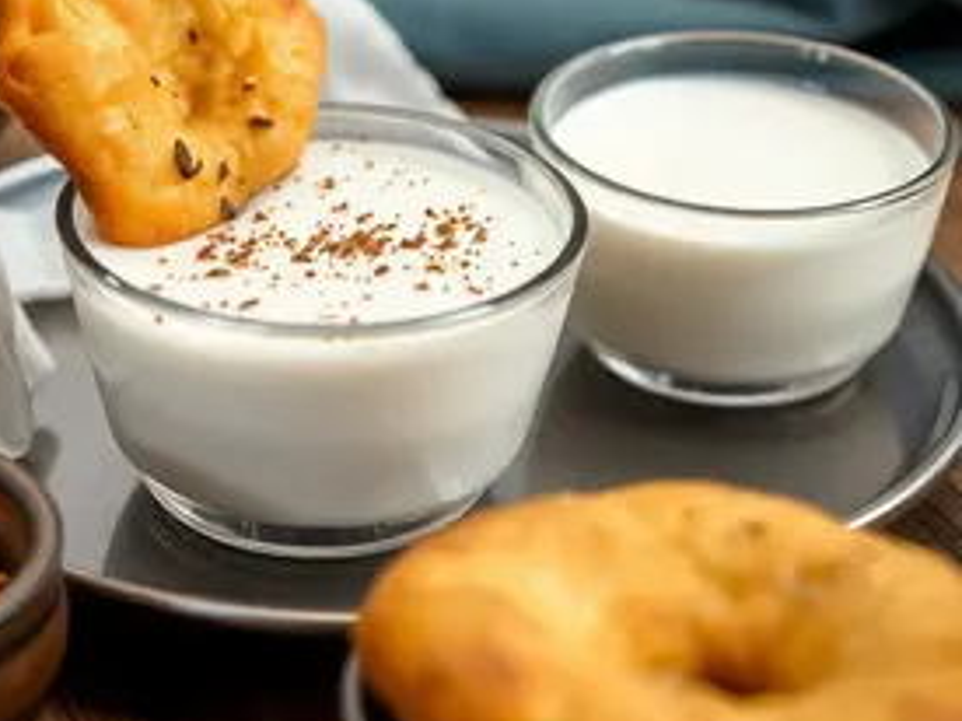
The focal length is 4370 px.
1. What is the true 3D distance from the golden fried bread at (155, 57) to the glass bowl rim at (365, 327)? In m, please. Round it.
0.08m
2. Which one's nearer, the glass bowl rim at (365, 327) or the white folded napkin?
the glass bowl rim
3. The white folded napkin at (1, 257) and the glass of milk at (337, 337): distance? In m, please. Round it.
0.14m
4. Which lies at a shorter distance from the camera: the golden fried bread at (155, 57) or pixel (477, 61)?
the golden fried bread at (155, 57)
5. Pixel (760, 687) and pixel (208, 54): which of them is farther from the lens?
pixel (208, 54)
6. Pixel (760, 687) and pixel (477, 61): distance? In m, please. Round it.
0.35m
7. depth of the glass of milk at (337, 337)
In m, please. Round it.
0.73m
